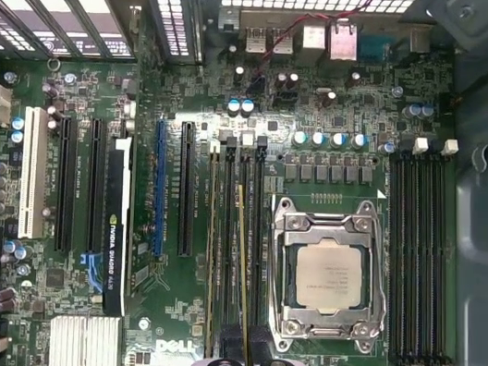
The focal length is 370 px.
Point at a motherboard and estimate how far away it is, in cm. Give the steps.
Pixel: (224, 193)
Opposite edges: (5, 238), (453, 226)
Apparent span = sqrt((453 - 5)^2 + (238 - 226)^2) = 448 px
Real span ≈ 30.6 cm
Depth = focal length * real span / apparent span = 370 * 30.6 / 448 = 25.3 cm
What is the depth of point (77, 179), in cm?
25.0
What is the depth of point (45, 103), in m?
0.250
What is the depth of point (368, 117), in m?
0.256
